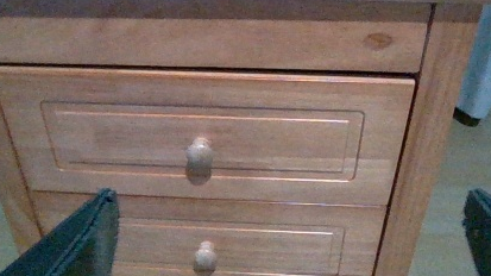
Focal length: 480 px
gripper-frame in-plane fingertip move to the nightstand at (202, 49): Left by 4.9 centimetres, down by 9.3 centimetres
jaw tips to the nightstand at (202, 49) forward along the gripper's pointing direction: 29.2 centimetres
